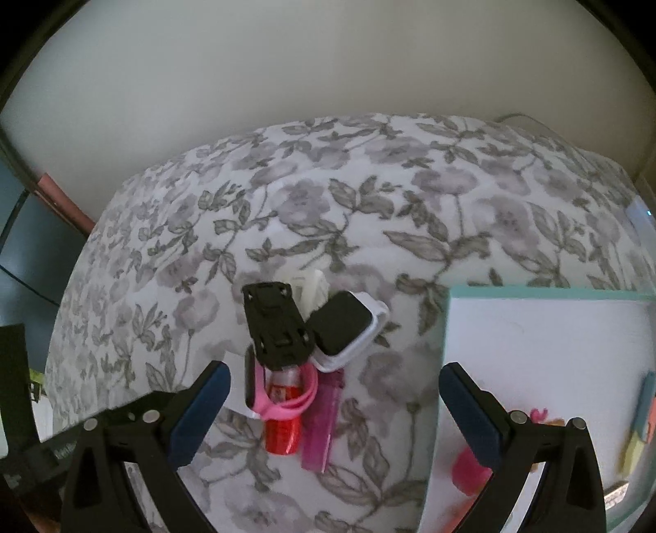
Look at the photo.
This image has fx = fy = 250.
camera depth of the white clip at pixel (308, 287) (centimeters): 18
depth diff the point at (222, 343) - the red tube at pixel (281, 435) (centimeters): 6
measured depth of the black lid at pixel (345, 328) (centimeters): 15
depth to the upturned black toy car at pixel (275, 324) (centimeters): 15
the magenta stick at pixel (322, 422) distance from viewpoint (centimeters): 16
the point at (393, 189) distance to camera (centimeters): 24
viewer distance to the bedspread at pixel (451, 197) (centimeters): 22
measured distance the black lid at pixel (345, 328) to the magenta stick at pixel (322, 422) (centimeters): 7
